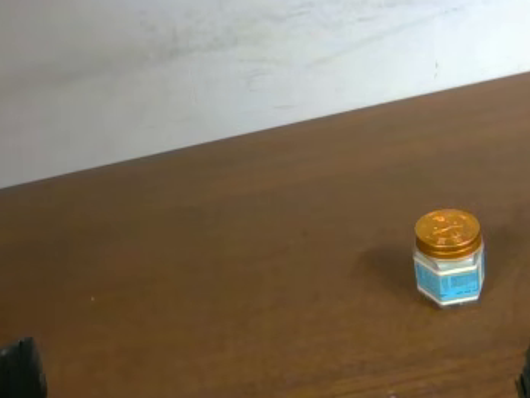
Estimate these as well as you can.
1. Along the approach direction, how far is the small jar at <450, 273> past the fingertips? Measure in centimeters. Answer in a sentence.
The approach depth from the fingertips to the small jar at <450, 273> is about 17.7 cm.
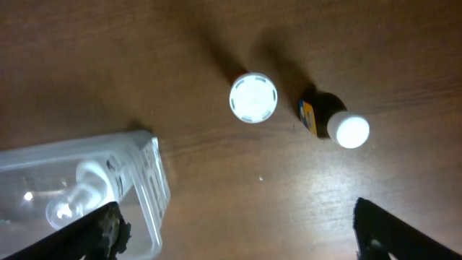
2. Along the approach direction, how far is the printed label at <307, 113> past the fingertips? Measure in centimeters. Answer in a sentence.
The approach depth from the fingertips to the printed label at <307, 113> is about 18.0 cm.
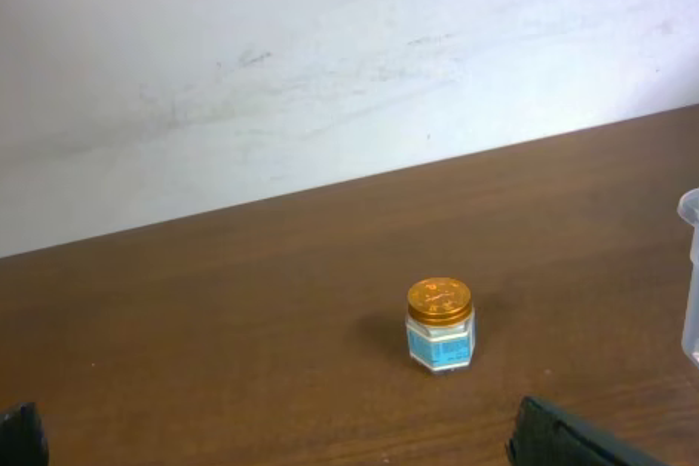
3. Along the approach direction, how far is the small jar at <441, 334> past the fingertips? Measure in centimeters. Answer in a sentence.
The approach depth from the fingertips to the small jar at <441, 334> is about 17.7 cm.
